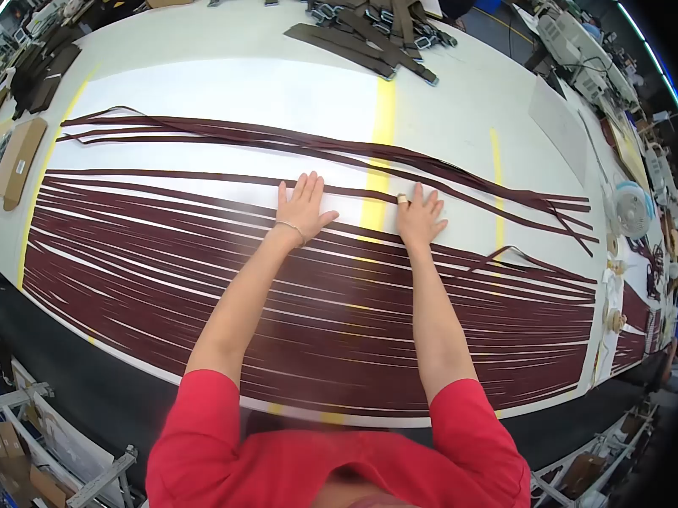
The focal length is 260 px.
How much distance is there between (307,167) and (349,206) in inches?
4.36

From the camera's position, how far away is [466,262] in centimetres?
50.1

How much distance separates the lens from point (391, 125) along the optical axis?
0.523 m

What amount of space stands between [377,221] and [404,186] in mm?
95

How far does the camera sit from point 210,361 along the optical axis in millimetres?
269

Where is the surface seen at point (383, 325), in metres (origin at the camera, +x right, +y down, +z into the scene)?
(0.085, 0.131, 0.467)

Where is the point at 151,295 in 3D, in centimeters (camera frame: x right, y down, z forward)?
(-35.9, 8.2, 40.5)

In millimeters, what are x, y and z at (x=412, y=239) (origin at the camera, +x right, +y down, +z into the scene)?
(129, -25, 446)

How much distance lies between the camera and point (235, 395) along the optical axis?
0.252 meters

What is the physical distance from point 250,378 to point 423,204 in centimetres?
47.1

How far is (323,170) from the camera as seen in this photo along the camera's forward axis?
48.4 cm

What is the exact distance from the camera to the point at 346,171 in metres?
0.492

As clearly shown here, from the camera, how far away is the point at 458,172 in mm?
521

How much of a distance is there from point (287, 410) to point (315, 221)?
1.212 ft

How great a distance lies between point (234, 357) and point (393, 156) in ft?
1.532

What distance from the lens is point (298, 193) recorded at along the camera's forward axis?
46.3cm

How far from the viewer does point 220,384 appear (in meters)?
0.239
